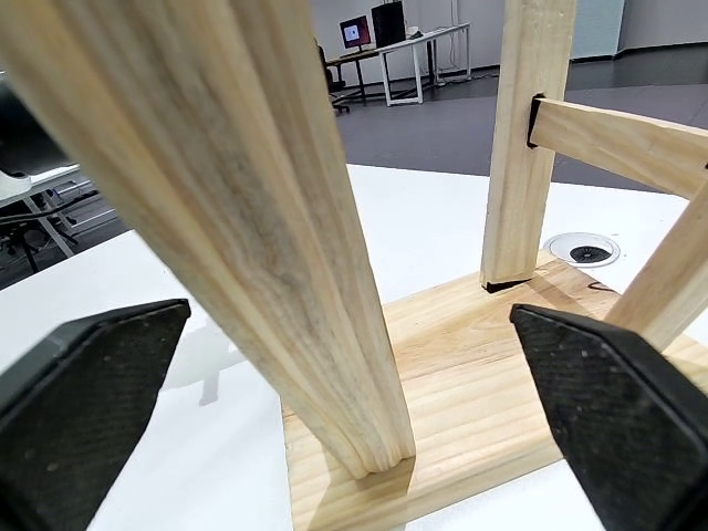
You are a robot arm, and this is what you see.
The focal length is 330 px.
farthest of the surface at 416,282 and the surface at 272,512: surface at 416,282
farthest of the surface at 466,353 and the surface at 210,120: surface at 466,353
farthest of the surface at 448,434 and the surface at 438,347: surface at 438,347
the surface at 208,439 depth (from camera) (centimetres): 22.6
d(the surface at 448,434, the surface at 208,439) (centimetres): 15.7
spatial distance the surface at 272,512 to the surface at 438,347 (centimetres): 13.8
